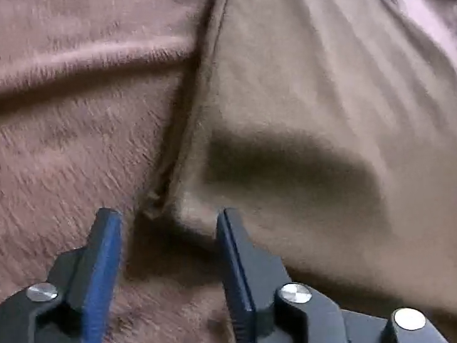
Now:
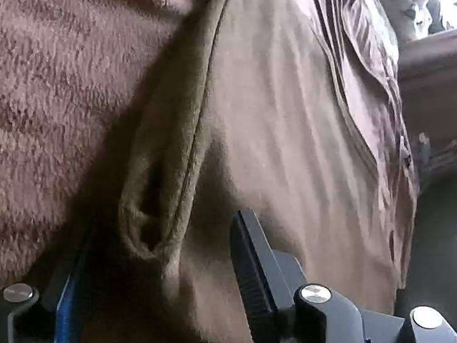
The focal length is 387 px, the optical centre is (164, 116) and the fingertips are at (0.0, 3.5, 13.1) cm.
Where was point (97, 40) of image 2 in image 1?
[124, 132]
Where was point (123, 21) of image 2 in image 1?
[142, 97]
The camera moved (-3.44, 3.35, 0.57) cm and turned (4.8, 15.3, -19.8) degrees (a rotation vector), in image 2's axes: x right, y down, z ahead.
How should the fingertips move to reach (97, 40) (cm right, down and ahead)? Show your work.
Same point in image 1: (124, 132)
Lens distortion: small
With the camera's turn undone = (124, 132) rotated by (-4.8, -15.3, 19.8) degrees = (6, 132)
Disparity in y = 132 − 40 = 92 px
Pixels from centre = 132 − 116 = 16 px
Depth = (focal length × move down − pixels from centre × move ahead) ÷ disparity = (387 × 3.35 − 16 × 0.57) ÷ 92 = (1296.45 − 9.12) ÷ 92 = 1287.33 ÷ 92 = 14.0 cm
Right of the camera = (x − centre x) × depth ÷ focal length = (97 − 164) × 14.0 ÷ 387 = -2.4 cm
Down from the camera = (y − centre y) × depth ÷ focal length = (40 − 116) × 14.0 ÷ 387 = -2.7 cm
From the fingertips = (right, down, depth) − fingertips = (-2.4, -2.7, 14.0) − (0.0, 3.5, 13.1) = (-2.4, -6.2, 0.9) cm
Between the fingers? no
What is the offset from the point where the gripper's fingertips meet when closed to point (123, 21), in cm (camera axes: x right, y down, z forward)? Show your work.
Same point in image 1: (142, 97)
Lens distortion: small
With the camera's turn undone = (142, 97) rotated by (-4.8, -15.3, 19.8) degrees = (39, 104)
Disparity in x = 39 − 123 = -84 px
Pixels from centre = 39 − 164 = -125 px
Depth = (focal length × move right − pixels from centre × move ahead) ÷ disparity = (387 × (-3.44) − (-125) × 0.57) ÷ (-84) = (-1331.28 − (-71.25)) ÷ (-84) = -1260.03 ÷ (-84) = 15.0 cm
Right of the camera = (x − centre x) × depth ÷ focal length = (123 − 164) × 15.0 ÷ 387 = -1.6 cm
Down from the camera = (y − centre y) × depth ÷ focal length = (21 − 116) × 15.0 ÷ 387 = -3.7 cm
From the fingertips = (right, down, depth) − fingertips = (-1.6, -3.7, 15.0) − (0.0, 3.5, 13.1) = (-1.6, -7.2, 1.9) cm
Between the fingers? no
